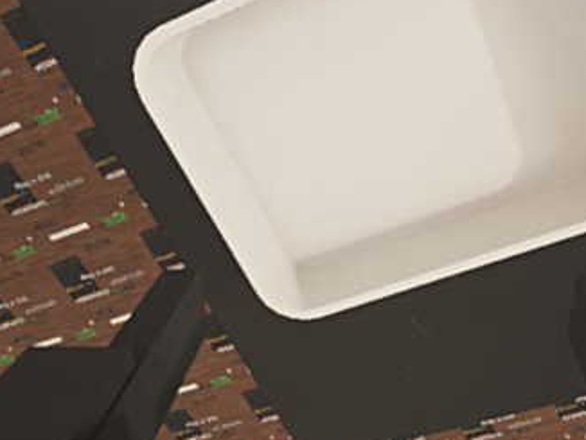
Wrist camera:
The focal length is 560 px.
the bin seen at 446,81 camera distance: 354 mm
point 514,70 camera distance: 342 mm
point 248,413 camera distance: 1730 mm
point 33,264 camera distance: 1605 mm
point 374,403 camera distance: 493 mm
